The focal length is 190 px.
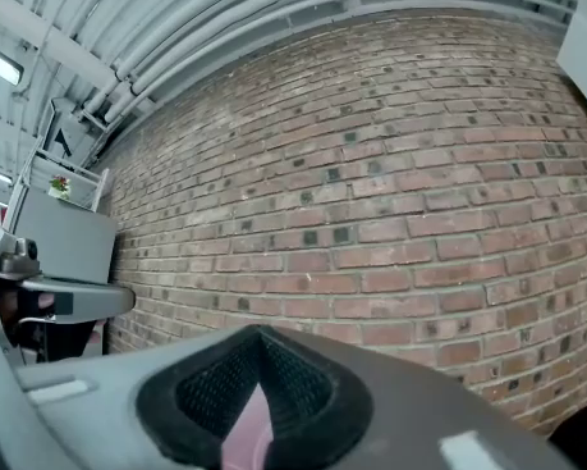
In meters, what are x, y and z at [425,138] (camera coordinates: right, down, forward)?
(0.376, -0.260, 0.470)

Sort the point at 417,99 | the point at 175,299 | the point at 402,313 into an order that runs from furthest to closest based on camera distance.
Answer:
the point at 175,299 > the point at 417,99 > the point at 402,313

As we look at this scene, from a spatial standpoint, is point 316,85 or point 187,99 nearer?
point 316,85

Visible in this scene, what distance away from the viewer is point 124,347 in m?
0.636

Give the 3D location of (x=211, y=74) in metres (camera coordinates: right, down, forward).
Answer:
(-0.495, -1.060, 0.969)

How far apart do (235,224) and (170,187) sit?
0.466 meters

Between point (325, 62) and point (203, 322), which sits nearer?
point (203, 322)

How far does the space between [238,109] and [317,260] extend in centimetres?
74.6

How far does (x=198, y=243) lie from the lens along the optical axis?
2.061 feet

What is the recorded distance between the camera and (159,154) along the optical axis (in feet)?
2.982

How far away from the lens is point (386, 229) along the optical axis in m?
0.456

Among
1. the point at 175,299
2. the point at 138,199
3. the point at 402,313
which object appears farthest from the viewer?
the point at 138,199

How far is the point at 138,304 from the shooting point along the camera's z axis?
0.666m

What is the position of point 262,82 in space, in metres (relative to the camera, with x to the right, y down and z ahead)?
(-0.117, -0.710, 0.753)

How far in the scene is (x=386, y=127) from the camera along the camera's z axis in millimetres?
515

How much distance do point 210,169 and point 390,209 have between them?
0.653 m

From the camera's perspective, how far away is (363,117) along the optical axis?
21.49 inches

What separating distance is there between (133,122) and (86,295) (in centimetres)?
217.3

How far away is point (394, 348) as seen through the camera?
15.16 inches

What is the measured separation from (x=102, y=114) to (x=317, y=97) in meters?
1.924

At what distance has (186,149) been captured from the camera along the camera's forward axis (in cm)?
81.3

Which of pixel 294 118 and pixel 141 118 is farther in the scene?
pixel 141 118

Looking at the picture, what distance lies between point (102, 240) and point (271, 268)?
0.902 m
